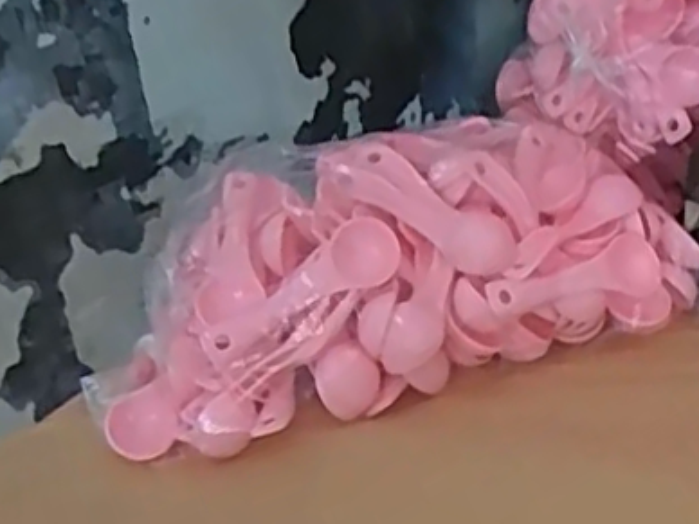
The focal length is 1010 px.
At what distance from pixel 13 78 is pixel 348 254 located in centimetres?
60.3

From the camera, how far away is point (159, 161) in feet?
3.73

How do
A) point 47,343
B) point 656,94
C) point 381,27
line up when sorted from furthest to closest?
point 381,27, point 47,343, point 656,94

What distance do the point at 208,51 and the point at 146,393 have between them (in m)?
0.67

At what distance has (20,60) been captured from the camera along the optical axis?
1012 millimetres

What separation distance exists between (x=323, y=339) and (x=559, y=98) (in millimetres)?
256

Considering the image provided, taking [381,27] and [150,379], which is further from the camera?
[381,27]

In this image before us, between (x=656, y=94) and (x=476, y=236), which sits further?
(x=656, y=94)

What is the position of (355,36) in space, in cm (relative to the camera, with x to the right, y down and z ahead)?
(0.8, -28.8, 129.5)

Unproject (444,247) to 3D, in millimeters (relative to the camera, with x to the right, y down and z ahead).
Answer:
(51, -8, 544)

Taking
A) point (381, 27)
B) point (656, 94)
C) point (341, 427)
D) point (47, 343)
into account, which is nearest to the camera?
point (341, 427)

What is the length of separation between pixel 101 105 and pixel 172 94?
0.08 meters

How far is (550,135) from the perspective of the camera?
0.62 meters

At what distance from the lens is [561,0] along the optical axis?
24.75 inches

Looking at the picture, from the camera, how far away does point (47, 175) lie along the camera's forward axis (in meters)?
1.06

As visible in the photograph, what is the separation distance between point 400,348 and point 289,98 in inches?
29.73

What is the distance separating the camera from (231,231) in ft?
1.75

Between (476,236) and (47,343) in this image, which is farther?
(47,343)

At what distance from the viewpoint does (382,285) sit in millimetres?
525

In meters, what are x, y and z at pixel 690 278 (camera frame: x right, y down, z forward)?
(0.199, 0.009, 0.585)

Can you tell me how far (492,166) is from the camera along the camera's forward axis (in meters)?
0.56

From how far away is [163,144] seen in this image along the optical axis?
3.717ft

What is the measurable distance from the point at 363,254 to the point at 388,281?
19 mm
